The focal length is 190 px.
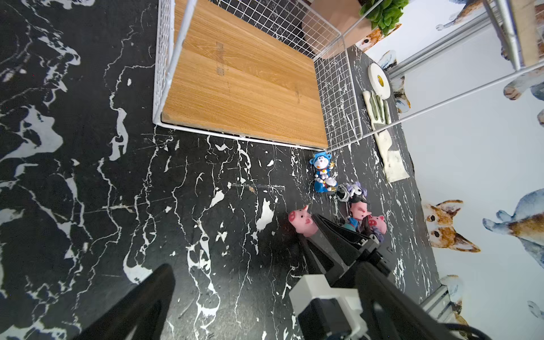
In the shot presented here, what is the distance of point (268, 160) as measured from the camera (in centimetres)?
29.3

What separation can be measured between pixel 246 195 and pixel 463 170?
0.730 m

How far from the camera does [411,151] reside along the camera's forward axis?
0.712 m

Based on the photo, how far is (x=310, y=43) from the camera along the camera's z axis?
1.372 feet

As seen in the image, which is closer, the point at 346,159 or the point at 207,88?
the point at 207,88

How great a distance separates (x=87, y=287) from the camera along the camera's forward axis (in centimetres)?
15.4

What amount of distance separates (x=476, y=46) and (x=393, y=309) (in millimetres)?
901

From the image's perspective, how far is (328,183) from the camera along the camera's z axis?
0.331 m

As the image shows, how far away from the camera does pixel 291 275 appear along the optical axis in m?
0.271

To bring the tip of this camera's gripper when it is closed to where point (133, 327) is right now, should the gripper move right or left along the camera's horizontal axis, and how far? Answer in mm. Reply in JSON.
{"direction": "left", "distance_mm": 47}

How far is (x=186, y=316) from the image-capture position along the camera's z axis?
0.188 m

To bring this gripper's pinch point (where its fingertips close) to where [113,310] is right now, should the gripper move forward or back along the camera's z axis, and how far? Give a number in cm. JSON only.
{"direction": "back", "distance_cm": 3.0}

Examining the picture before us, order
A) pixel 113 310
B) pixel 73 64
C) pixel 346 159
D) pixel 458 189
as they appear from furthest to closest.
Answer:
pixel 458 189 > pixel 346 159 > pixel 73 64 > pixel 113 310

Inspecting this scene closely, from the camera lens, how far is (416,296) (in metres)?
0.474

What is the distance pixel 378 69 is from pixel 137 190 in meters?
0.763

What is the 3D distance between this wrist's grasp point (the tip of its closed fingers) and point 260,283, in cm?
17.0

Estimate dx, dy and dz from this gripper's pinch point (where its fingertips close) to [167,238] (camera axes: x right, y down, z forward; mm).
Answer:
(-101, 19, 98)

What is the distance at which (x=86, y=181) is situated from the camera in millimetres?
167

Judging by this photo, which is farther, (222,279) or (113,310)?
(222,279)

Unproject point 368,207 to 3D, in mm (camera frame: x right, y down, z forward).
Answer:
(232, 88, 433)

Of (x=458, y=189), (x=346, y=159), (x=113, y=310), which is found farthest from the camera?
(x=458, y=189)

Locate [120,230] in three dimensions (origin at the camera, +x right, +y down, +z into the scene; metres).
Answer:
(-0.133, 0.055, 0.174)

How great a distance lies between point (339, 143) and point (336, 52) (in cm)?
18.9

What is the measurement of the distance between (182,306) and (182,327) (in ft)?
0.056

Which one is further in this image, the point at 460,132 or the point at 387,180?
the point at 460,132

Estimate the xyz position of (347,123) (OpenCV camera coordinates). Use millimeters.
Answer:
(199, -97, 465)

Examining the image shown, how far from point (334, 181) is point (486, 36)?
0.730 m
